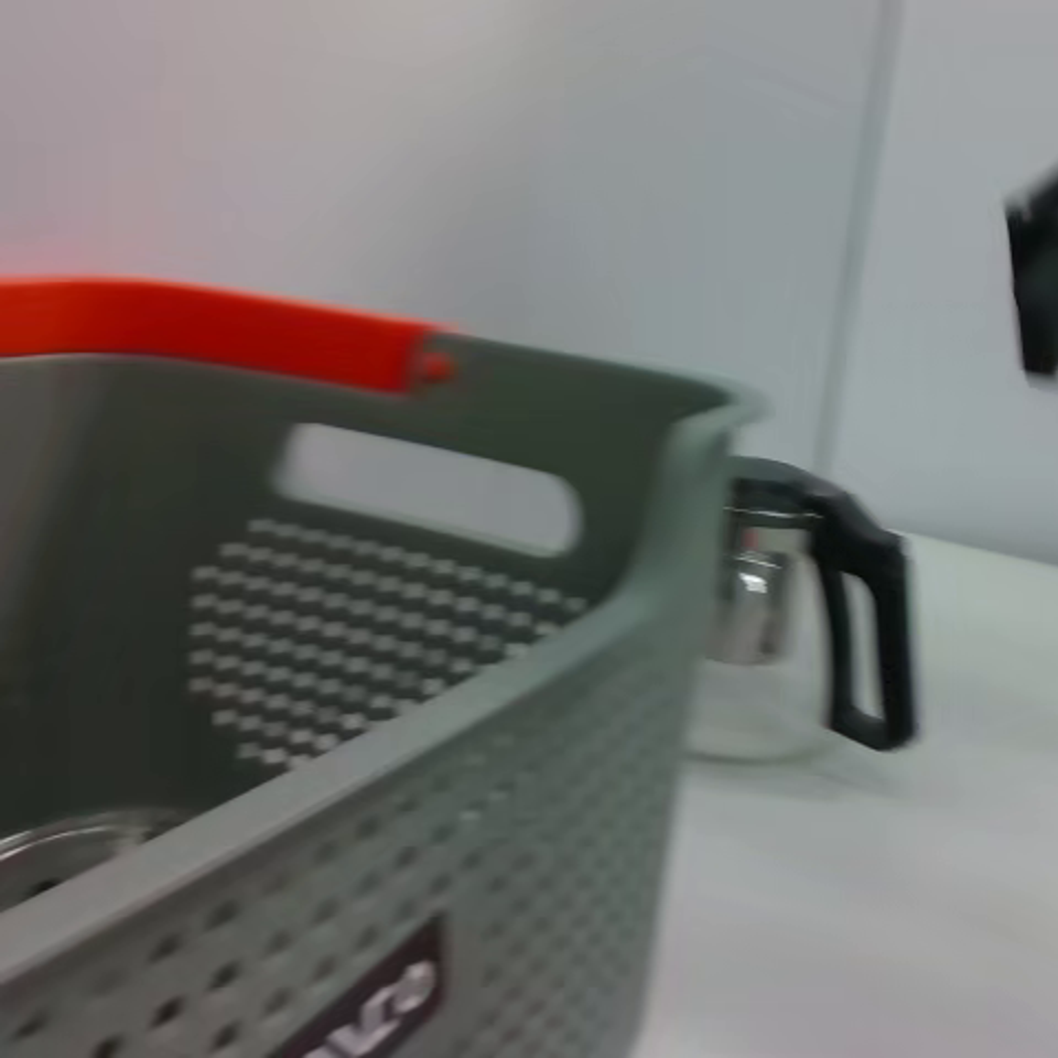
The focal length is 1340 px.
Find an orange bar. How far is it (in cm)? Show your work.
Position in the image: (223, 329)
Edge pixels: (219, 363), (226, 289)
Apparent size = sqrt((226 - 219)**2 + (363 - 289)**2) = 74 px
Physical size ~ 2.4 cm
Distance = focal length * physical size / apparent size = 1340 * 2.4 / 74 = 43.5 cm
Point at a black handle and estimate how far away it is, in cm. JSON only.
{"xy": [891, 629], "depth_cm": 54.6}
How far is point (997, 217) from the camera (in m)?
0.905
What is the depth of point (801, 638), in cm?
60.8
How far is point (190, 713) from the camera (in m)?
0.466
